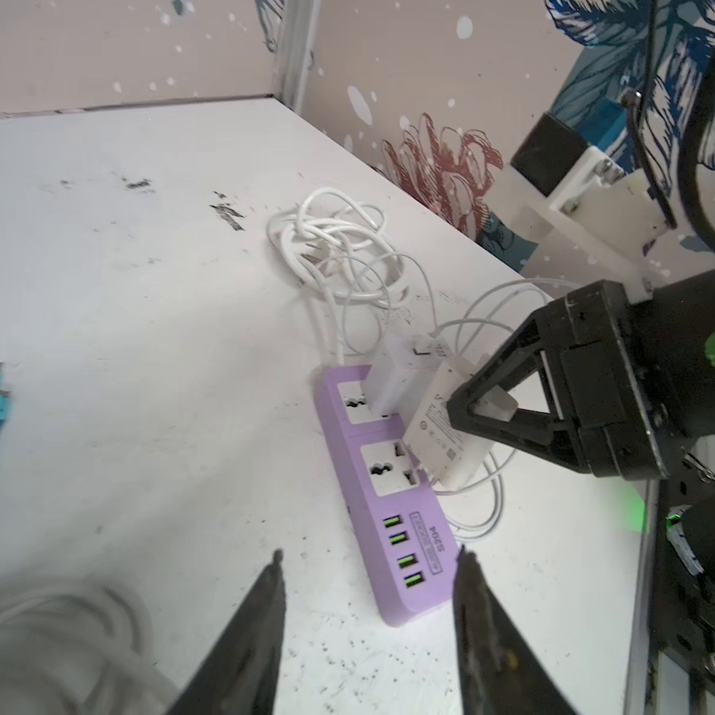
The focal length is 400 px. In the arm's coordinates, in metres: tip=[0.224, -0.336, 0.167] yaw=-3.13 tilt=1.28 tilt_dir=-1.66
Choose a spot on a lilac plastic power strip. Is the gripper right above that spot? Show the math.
Lilac plastic power strip: at (406, 594)
Going straight down, the gripper lands at: (265, 691)
Gap right in the picture ≈ 0.067 m
Gap up in the picture ≈ 0.037 m
Picture right, in the arm's axes = (cos(yaw), sin(yaw)) = (cos(-3.13), sin(-3.13)) = (-1.000, -0.012)
Picture up, in the arm's axes = (-sin(yaw), cos(yaw)) = (0.012, -1.000)
Move = gap right * picture right + gap up * picture up = 0.067 * (-1.000, -0.012) + 0.037 * (0.012, -1.000) = (-0.067, -0.038) m
New position = tip + move = (0.224, -0.336) + (-0.067, -0.038) = (0.157, -0.374) m
Length of the move = sqrt((-0.067)^2 + (-0.038)^2) = 0.077 m
Lined up (within 0.02 m)? 0.077 >= 0.02, so no
